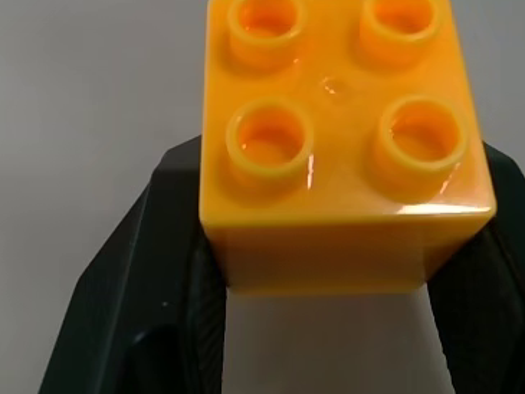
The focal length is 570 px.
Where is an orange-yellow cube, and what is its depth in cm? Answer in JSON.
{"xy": [345, 181], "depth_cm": 6.7}
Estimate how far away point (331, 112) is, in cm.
7.1
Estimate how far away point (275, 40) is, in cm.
7.1
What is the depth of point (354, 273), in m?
0.078
